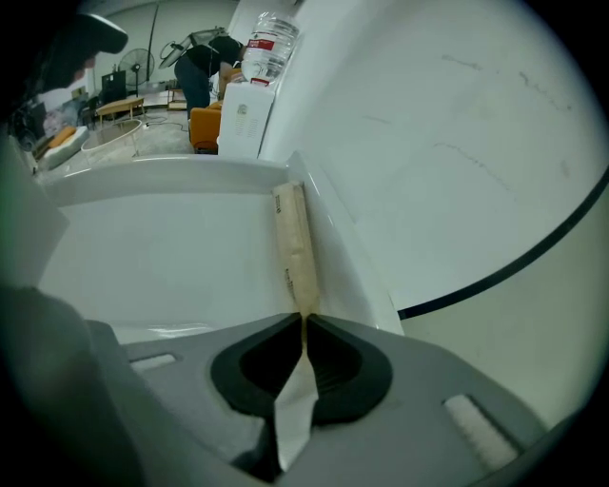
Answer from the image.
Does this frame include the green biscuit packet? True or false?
false
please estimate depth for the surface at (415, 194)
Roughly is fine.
Its depth is about 9 centimetres.
